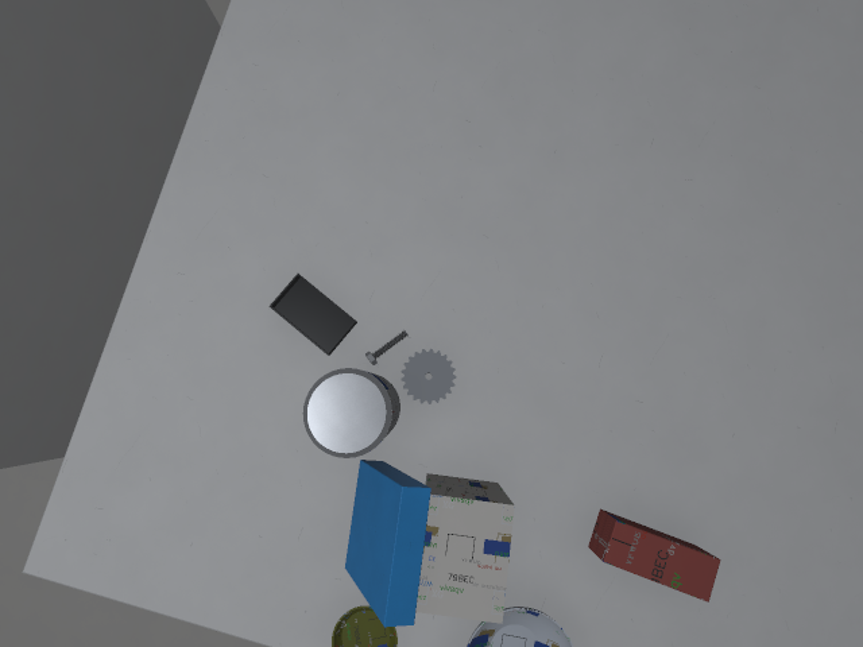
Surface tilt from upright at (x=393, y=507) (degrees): 25
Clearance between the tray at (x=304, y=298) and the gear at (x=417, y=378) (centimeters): 6.2
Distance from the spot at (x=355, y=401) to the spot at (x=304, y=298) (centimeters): 17.0
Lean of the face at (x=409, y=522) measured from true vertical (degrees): 66
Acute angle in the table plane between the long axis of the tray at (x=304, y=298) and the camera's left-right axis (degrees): 39
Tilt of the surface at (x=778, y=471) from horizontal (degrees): 0
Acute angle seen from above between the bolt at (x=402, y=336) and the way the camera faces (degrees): 51
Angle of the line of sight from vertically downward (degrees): 7
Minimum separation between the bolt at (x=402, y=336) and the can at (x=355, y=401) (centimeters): 0.8
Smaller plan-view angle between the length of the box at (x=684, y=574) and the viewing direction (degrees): 72
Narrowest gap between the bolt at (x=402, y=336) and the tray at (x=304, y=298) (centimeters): 2.7
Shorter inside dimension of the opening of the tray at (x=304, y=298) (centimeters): 4.0
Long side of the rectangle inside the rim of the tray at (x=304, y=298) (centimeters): 7.2
